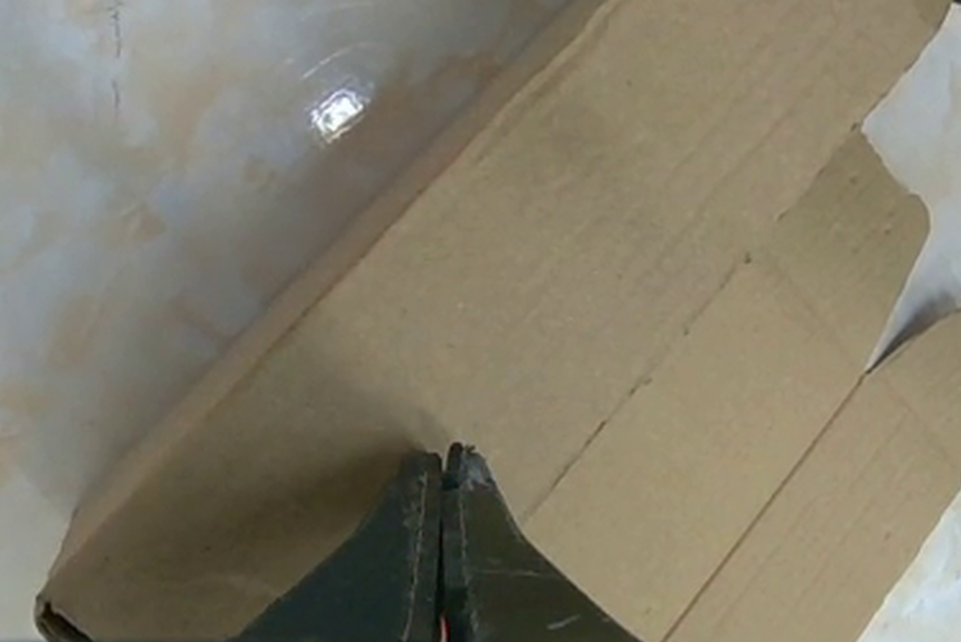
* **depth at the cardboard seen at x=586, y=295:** 6.3 inches.
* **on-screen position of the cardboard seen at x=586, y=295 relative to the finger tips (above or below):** Above.
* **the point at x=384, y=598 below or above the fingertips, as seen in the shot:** Below.
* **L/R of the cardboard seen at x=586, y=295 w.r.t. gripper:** Right.
